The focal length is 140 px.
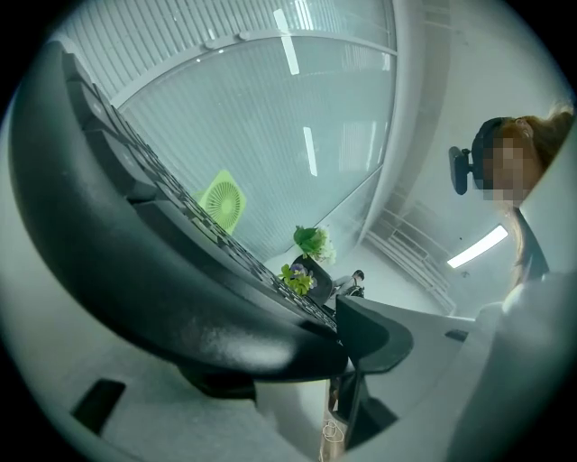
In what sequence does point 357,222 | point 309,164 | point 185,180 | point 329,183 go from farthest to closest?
point 357,222
point 329,183
point 309,164
point 185,180

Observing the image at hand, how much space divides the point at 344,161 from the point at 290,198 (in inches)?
18.05

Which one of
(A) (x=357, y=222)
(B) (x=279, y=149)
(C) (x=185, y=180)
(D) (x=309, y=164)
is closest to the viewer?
(C) (x=185, y=180)

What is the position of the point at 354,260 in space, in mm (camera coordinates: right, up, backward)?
(1360, -615, -2747)

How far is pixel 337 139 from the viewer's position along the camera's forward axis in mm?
644

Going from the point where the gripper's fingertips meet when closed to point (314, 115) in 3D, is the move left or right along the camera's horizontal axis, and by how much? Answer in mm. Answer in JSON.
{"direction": "right", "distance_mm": 90}

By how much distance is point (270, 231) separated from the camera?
2.534ft

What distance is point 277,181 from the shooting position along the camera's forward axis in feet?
1.956

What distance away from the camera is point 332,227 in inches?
51.47

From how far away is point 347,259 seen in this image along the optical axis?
2.797 m

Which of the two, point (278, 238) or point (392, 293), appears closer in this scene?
point (278, 238)

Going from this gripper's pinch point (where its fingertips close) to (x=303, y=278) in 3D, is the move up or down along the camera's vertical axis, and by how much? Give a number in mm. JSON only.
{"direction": "down", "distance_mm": 90}

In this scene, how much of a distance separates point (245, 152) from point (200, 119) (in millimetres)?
182

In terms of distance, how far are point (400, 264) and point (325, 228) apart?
9.289 ft

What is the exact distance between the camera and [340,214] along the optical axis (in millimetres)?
1230

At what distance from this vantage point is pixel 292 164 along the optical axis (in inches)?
23.15

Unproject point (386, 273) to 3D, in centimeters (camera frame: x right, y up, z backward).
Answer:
(197.6, -87.9, -244.8)

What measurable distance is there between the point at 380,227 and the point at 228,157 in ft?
9.888

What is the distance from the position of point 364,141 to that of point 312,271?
94.0 cm

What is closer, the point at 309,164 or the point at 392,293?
the point at 309,164

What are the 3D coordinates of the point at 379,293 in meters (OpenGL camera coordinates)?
(1.758, -1.245, -2.329)

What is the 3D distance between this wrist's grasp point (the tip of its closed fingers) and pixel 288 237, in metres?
0.813

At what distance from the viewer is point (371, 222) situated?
2379mm

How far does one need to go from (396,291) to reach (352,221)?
6.638 feet

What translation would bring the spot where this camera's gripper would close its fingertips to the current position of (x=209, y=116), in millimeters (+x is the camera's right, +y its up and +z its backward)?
(-240, 380, -175)

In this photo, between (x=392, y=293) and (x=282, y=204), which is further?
(x=392, y=293)

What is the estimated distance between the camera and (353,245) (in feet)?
8.828
